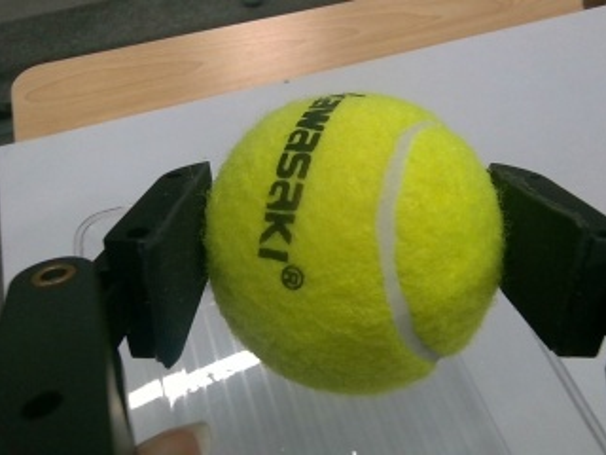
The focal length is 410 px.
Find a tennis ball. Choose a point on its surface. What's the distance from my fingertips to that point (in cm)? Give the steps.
Where the fingertips would meet: at (340, 209), depth ≈ 10.8 cm
Tennis ball: at (353, 234), depth ≈ 7.6 cm
Ahead = object depth - fingertip depth = 7.6 - 10.8 = -3.2 cm
Right of the fingertips ≈ 0.1 cm
Down from the fingertips ≈ 0.6 cm
Total distance = sqrt(ahead^2 + right^2 + down^2) = sqrt((-3.2)^2 + 0.1^2 + 0.6^2) = 3.3 cm
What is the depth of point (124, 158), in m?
0.275
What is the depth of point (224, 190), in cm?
9.0
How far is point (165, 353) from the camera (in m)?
0.083
